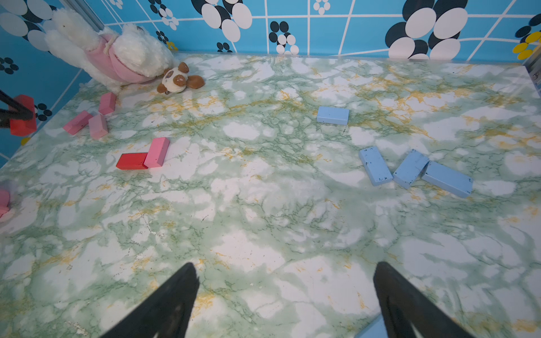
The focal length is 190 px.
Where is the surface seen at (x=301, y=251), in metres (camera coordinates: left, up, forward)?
(-0.030, -0.117, 0.275)

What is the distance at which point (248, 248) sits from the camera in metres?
0.285

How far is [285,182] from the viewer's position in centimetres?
33.0

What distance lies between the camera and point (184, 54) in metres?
0.579

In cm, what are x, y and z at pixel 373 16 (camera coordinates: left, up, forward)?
(-21.1, 31.7, 43.2)

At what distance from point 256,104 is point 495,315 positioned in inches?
18.83

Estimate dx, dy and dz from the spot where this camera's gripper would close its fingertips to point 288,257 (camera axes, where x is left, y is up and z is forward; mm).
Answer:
(-10, -74, 178)

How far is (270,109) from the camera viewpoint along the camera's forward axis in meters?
0.420

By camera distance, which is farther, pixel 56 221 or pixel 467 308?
pixel 56 221

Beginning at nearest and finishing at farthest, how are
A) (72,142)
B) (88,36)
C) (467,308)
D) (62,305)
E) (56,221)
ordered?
(467,308), (62,305), (56,221), (88,36), (72,142)

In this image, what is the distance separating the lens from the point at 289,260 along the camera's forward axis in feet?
0.891

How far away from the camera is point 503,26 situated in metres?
0.392

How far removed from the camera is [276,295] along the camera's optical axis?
0.253 m

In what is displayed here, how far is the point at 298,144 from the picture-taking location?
36.6cm

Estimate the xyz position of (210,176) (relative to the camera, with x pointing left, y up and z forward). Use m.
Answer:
(0.131, -0.019, 0.355)

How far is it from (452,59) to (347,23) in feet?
0.874

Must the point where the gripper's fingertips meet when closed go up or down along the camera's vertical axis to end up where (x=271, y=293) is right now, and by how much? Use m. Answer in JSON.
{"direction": "down", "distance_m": 0.110}

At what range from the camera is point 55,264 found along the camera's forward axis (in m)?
0.305

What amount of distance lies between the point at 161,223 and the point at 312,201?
0.848 ft

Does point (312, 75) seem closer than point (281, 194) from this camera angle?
No

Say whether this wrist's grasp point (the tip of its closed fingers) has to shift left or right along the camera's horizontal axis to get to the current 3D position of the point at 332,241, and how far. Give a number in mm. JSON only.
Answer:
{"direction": "right", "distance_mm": 74}

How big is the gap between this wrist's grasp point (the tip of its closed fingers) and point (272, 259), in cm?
19.5

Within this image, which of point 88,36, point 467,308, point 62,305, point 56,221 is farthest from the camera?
point 88,36

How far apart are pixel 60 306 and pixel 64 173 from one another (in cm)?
25.1

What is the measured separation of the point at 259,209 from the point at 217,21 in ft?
1.676

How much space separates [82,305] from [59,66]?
0.671 metres
